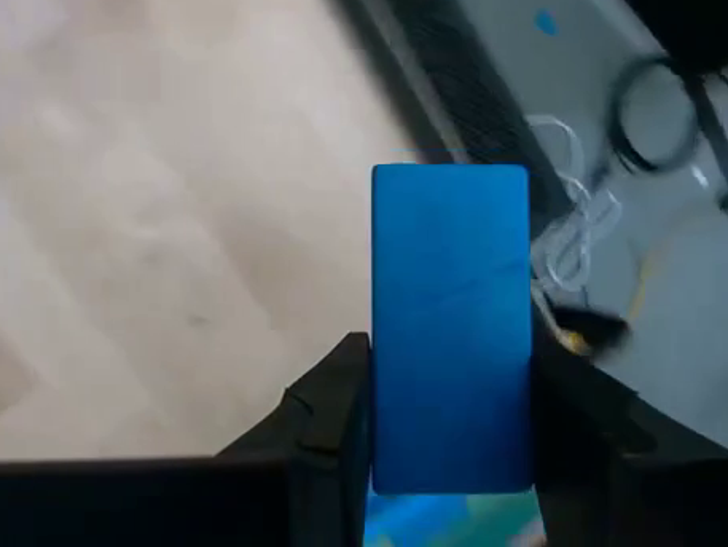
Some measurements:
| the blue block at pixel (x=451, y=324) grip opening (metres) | 0.028 |
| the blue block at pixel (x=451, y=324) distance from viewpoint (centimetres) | 8.8 |
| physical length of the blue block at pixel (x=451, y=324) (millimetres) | 57 |
